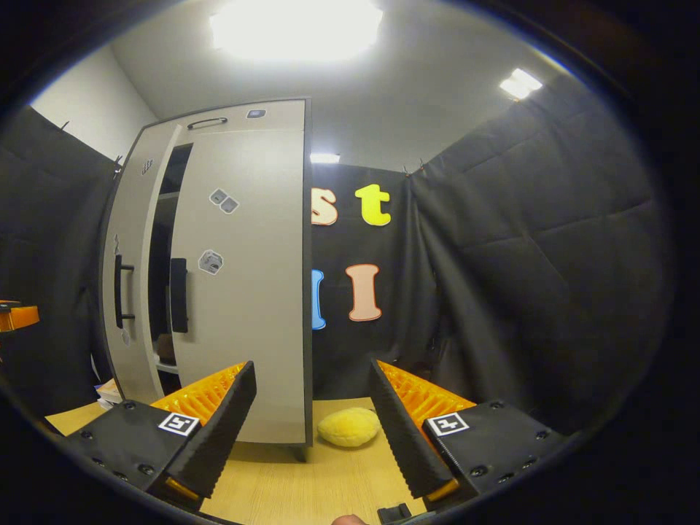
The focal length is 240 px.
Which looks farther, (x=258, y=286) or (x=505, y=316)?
(x=505, y=316)

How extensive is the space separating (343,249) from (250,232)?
29.75 inches

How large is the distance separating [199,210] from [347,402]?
37.74 inches

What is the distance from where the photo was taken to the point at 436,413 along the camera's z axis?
79 mm

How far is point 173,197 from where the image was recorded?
0.411 metres

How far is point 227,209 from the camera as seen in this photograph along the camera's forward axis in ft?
1.191

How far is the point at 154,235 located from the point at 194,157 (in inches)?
15.44

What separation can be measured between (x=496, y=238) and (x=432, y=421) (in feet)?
2.797

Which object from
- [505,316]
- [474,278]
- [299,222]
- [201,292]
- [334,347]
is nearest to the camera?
[201,292]

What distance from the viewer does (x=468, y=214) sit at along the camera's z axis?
2.848 feet

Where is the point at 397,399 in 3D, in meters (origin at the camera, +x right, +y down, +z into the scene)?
(0.026, 0.074, 0.093)

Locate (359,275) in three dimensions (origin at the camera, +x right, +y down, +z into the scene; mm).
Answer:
(45, 69, 1115)

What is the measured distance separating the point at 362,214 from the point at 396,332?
0.701m

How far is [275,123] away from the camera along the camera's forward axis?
45.2cm

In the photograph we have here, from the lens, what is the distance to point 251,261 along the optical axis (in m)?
0.369

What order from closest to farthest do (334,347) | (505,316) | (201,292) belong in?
(201,292) → (505,316) → (334,347)

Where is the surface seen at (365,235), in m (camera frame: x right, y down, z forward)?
(0.081, -0.154, 1.161)

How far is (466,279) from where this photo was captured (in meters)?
0.893

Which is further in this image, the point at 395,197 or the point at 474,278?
the point at 395,197

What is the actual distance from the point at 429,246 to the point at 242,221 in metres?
0.938

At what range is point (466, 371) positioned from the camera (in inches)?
30.60

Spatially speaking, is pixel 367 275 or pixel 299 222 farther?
pixel 367 275

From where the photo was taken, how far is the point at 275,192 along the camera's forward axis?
1.304 feet
